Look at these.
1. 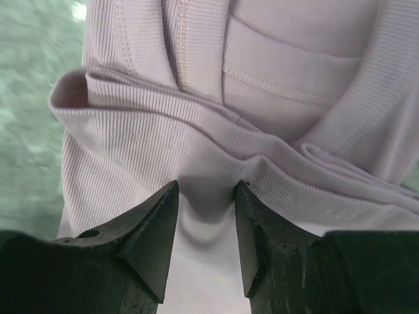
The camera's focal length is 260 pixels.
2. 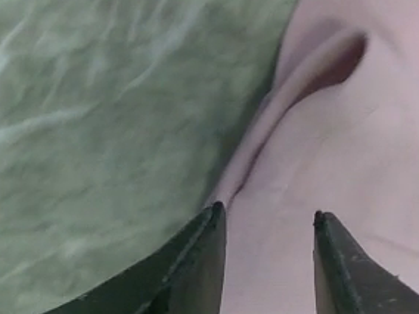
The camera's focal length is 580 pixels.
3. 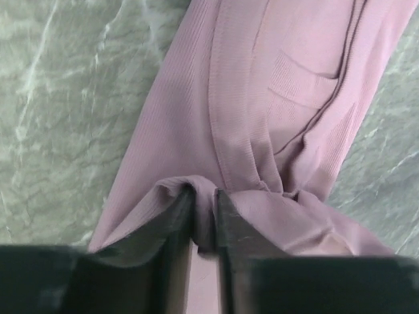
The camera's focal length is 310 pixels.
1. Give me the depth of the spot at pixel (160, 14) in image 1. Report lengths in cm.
12.3cm.
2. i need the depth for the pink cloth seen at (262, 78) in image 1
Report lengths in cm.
13.8cm.
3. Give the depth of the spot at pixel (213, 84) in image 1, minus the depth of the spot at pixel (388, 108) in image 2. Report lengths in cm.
-4.0cm.
